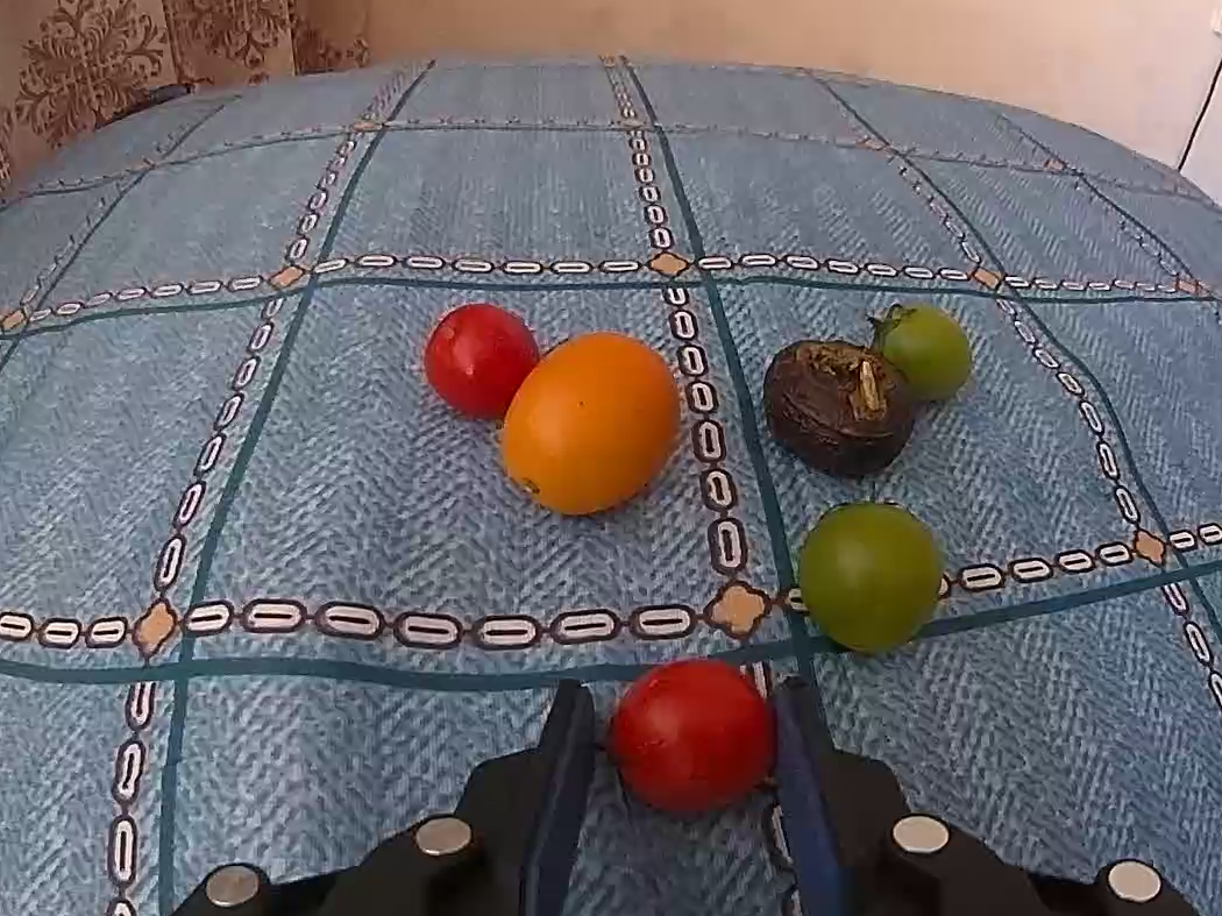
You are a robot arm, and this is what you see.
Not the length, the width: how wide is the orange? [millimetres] 40
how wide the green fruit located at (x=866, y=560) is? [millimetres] 28
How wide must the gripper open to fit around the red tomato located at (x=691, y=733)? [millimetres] 27
